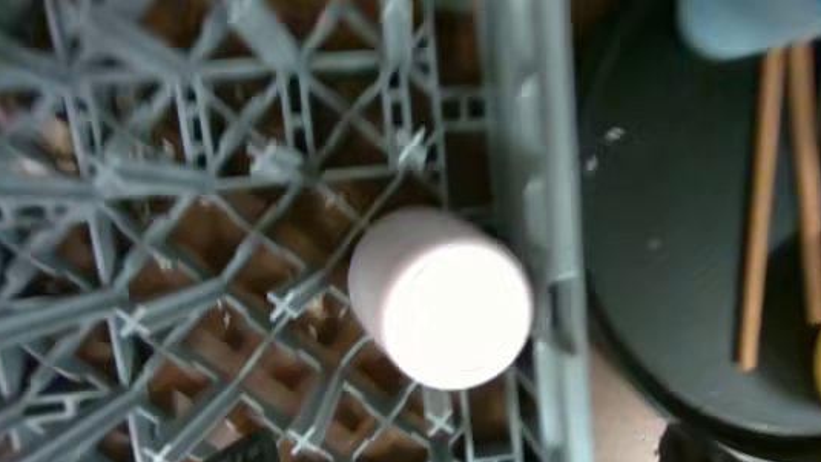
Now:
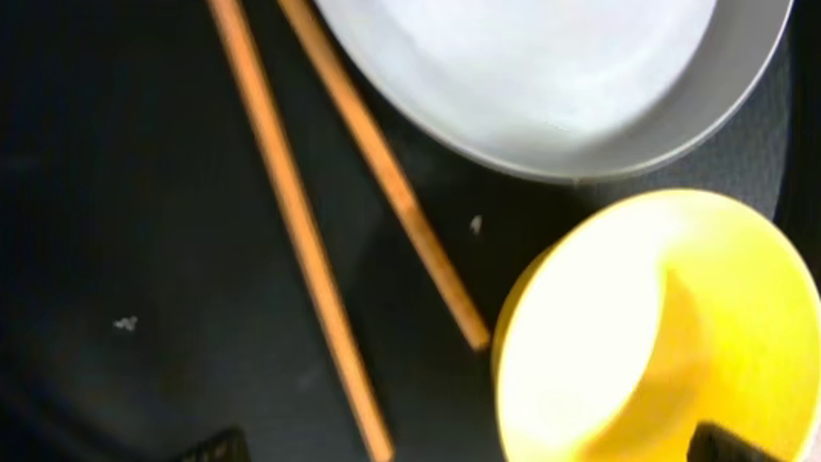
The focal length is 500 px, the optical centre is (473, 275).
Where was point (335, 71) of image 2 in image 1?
[811, 146]
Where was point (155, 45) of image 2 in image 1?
[726, 106]
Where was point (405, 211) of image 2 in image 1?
[814, 235]
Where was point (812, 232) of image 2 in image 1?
out of view
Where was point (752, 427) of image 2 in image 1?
out of view
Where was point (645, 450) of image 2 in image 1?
out of view
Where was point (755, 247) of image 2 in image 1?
out of view
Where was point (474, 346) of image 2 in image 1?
[816, 320]
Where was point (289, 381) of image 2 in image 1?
[716, 307]
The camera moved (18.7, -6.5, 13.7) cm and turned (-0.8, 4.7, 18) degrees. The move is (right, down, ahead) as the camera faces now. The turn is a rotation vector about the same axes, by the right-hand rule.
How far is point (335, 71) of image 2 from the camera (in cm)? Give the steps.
Same point in image 1: (811, 146)
Lens distortion: small
Corrected for the turn = (811, 146) rotated by (0.8, -4.7, -18) degrees = (702, 57)
Disparity in x = 702 − 335 = 367 px
Pixels from centre = 702 − 473 = 229 px
Depth = (focal length × move right − pixels from centre × move ahead) / disparity = (500 × 18.7 − 229 × 13.7) / 367 = (9350 − 3137.3) / 367 = 6212.7 / 367 = 16.9 cm
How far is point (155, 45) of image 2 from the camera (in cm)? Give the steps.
Same point in image 1: (726, 106)
Lens distortion: small
Corrected for the turn = (726, 106) rotated by (0.8, -4.7, -18) degrees = (615, 42)
Disparity in x = 615 − 155 = 460 px
Pixels from centre = 615 − 473 = 142 px
Depth = (focal length × move right − pixels from centre × move ahead) / disparity = (500 × 18.7 − 142 × 13.7) / 460 = (9350 − 1945.4) / 460 = 7404.6 / 460 = 16.1 cm
